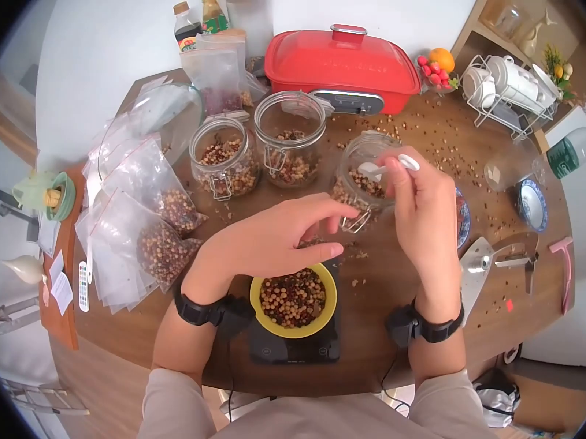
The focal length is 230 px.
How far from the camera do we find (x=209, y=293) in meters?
0.213

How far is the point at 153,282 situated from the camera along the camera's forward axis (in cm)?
35.4

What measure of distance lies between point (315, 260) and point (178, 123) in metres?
0.455

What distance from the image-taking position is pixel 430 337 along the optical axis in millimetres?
205

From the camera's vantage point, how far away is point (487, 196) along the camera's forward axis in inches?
15.05

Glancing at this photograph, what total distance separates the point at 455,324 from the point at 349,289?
0.191 metres

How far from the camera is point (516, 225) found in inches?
14.17

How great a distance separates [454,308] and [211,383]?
37.0 cm

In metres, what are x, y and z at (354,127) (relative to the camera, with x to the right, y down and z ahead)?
(0.129, -0.195, 0.437)

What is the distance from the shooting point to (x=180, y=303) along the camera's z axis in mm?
215

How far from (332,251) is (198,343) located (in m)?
0.200

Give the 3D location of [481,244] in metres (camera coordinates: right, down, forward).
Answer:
(0.394, 0.054, 0.348)

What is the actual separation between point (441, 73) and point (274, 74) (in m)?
0.405

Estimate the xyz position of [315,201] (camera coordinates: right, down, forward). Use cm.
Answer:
(2.4, -1.9, 23.1)

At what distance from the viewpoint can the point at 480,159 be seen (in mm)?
408

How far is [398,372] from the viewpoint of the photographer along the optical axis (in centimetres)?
30.4

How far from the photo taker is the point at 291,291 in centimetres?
31.5

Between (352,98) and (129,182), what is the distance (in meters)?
0.420
